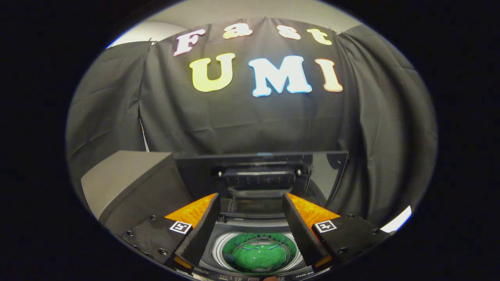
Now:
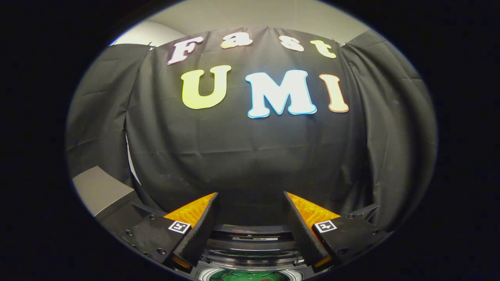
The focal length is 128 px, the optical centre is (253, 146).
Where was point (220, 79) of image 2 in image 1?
[226, 65]
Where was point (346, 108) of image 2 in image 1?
[340, 88]
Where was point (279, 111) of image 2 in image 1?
[280, 90]
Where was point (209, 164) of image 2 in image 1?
[221, 138]
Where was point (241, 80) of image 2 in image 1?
[244, 65]
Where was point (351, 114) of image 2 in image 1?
[346, 94]
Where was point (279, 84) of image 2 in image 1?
[278, 68]
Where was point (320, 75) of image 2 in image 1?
[316, 60]
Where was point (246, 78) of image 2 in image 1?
[249, 63]
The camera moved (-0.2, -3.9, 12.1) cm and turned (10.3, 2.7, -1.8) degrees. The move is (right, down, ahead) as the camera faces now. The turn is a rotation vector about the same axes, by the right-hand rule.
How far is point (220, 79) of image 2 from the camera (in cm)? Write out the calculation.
Same point in image 1: (226, 65)
Lens distortion: too large to triangulate
Depth by eye ≈ 64.3 cm
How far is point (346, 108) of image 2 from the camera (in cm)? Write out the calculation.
Same point in image 1: (340, 88)
Lens distortion: too large to triangulate
Depth by eye ≈ 59.8 cm
